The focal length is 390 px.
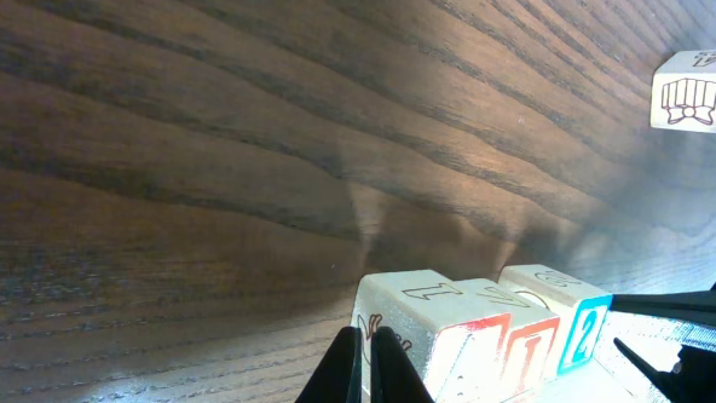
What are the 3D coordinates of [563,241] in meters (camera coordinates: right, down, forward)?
(0.093, 0.018, 0.176)

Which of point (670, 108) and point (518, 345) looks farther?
point (670, 108)

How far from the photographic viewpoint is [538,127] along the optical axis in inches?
5.55

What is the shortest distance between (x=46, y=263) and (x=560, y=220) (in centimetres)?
17.5

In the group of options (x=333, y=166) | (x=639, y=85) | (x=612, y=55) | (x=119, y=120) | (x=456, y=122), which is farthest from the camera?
(x=639, y=85)

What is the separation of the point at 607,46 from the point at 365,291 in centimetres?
13.8

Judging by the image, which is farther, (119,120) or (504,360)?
(504,360)

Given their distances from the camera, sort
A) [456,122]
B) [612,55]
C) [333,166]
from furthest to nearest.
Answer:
[612,55] → [456,122] → [333,166]

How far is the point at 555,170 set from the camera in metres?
0.156

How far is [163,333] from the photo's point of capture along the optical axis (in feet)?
0.268

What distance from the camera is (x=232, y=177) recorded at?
0.082 meters

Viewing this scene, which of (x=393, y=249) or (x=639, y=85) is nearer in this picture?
(x=393, y=249)

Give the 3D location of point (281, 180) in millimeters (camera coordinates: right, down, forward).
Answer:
(-17, -5, 88)

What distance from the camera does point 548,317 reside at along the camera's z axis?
11.7 cm

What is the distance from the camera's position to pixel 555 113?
145 mm

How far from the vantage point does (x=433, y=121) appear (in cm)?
11.0

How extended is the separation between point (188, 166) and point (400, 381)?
56mm

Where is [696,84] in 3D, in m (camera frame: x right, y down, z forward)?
(0.153, -0.053, 0.175)

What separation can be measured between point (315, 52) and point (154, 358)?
7.3 centimetres

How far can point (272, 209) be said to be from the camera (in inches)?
3.50

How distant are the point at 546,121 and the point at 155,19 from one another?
5.04 inches

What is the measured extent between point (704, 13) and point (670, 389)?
18.8 centimetres

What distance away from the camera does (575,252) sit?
186 mm
